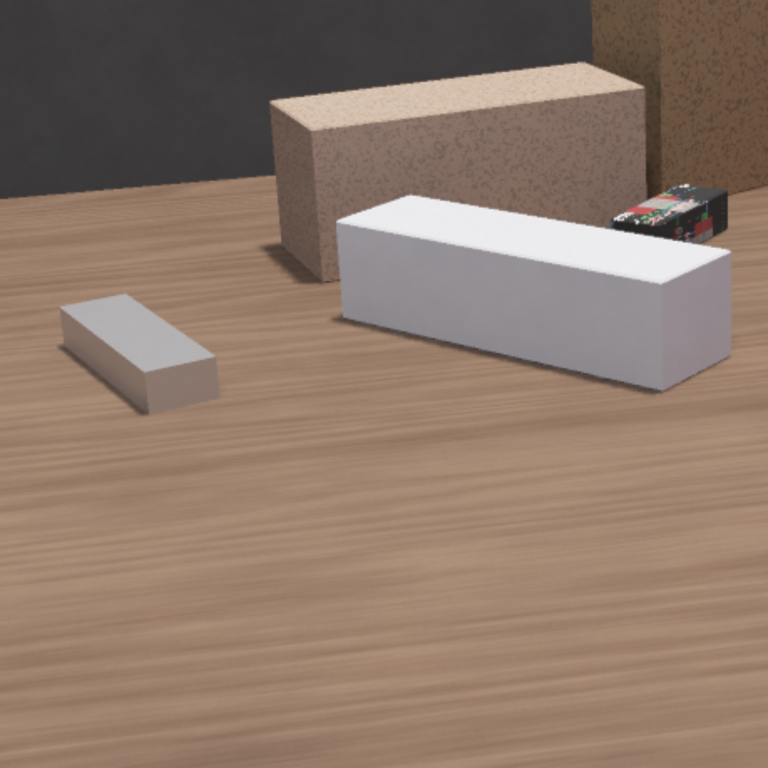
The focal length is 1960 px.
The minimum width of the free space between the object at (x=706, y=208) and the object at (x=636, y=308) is 7.3cm.
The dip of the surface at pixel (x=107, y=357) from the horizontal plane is 89°.
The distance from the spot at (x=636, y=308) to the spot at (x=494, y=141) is 16.8cm.
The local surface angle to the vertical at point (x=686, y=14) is 0°.
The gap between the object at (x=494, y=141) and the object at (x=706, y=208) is 0.6cm.
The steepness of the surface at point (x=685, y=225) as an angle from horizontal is 90°.
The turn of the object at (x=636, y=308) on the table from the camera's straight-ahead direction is 47°.
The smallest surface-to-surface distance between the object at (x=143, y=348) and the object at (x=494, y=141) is 8.5cm.
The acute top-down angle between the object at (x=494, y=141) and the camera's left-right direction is 19°.
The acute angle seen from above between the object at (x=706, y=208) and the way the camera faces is 38°.
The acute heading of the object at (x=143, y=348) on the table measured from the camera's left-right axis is 63°.
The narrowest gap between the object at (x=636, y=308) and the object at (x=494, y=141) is 2.7cm.
